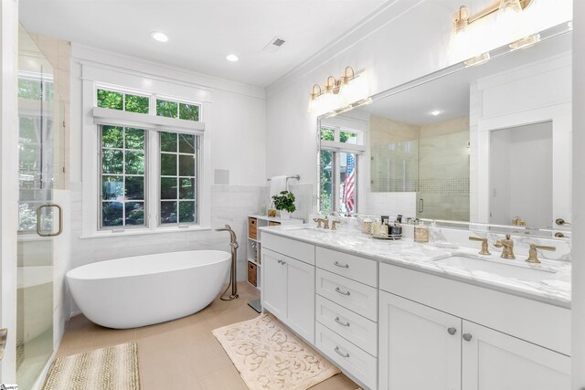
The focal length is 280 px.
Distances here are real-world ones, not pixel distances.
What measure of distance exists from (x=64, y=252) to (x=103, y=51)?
81.3 inches

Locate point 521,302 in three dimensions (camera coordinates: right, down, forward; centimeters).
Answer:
(82, 39, 100)

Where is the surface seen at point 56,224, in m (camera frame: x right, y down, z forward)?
(-1.86, 0.23, 2.18)

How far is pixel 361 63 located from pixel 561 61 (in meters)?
1.40

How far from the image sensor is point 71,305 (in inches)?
110

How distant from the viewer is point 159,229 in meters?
3.30

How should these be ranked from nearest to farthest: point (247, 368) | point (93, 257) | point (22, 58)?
point (22, 58), point (247, 368), point (93, 257)

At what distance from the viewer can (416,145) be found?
79.6 inches

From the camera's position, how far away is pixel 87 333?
242 centimetres

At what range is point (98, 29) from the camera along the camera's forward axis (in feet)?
8.35

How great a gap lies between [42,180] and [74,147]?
1.14 meters

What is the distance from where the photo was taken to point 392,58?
2.19 metres

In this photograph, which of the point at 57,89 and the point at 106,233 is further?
the point at 106,233

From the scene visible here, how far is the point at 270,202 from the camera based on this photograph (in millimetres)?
3797

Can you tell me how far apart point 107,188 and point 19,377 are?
2.03m

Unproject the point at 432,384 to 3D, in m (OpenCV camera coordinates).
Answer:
(0.64, 0.86, 1.27)

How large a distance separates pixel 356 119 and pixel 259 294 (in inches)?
90.0

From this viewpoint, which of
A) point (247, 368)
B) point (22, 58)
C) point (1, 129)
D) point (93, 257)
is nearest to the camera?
point (1, 129)

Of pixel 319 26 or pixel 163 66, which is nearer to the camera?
pixel 319 26

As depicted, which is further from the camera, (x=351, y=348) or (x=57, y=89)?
(x=57, y=89)

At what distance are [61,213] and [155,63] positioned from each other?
6.50ft

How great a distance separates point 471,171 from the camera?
1.71m

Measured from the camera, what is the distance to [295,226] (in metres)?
2.90
